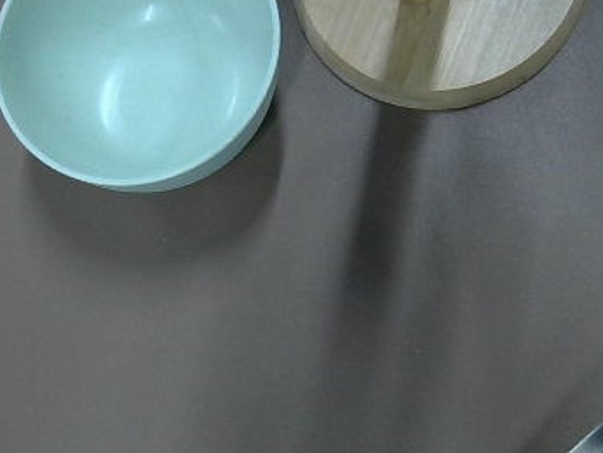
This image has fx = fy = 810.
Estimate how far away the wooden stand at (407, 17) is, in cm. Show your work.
Real size ≈ 13.8 cm
Edges: (298, 17), (577, 17)
Apparent size = 577 - 298 = 279 px
Distance = focal length * real size / apparent size = 810 * 13.8 / 279 = 40.1 cm
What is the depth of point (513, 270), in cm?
38.8
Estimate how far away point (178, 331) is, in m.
0.401
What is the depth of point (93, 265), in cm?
41.1
